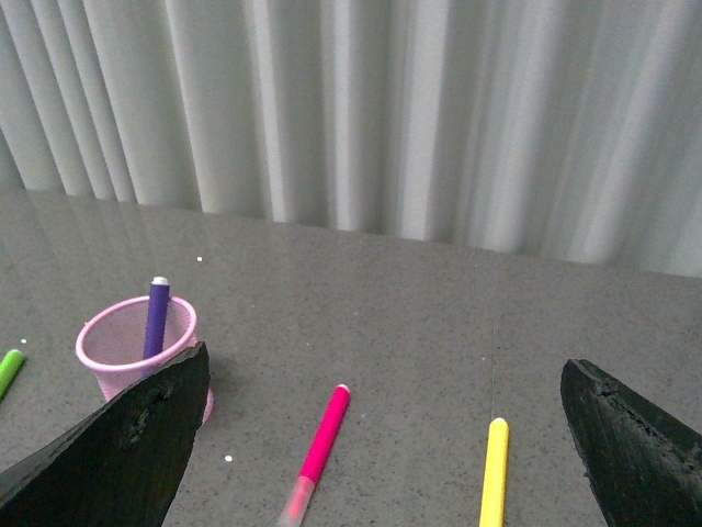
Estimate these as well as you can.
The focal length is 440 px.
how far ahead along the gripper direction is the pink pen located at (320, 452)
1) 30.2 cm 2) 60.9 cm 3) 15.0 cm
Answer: 3
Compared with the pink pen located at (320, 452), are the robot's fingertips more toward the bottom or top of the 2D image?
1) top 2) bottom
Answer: 1
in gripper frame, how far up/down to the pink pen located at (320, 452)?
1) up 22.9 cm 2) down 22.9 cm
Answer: 2
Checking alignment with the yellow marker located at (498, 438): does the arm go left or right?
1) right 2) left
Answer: 1
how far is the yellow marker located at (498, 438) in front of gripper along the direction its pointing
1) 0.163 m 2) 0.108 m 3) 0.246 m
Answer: 1
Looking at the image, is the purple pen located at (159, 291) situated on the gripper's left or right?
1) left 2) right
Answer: 1
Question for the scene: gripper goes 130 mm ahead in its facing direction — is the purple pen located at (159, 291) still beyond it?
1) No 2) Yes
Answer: 2
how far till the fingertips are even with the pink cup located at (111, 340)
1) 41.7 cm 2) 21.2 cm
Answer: 2
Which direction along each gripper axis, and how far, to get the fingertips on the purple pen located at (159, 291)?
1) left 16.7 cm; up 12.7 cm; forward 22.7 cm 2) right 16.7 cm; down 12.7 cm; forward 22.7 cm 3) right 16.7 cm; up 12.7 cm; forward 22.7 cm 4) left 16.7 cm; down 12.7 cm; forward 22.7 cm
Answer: 4
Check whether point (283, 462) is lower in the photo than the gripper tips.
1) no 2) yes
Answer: 2
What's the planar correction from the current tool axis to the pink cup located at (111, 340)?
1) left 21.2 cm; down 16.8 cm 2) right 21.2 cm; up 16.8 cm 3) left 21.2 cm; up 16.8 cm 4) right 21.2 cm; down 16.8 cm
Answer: 1
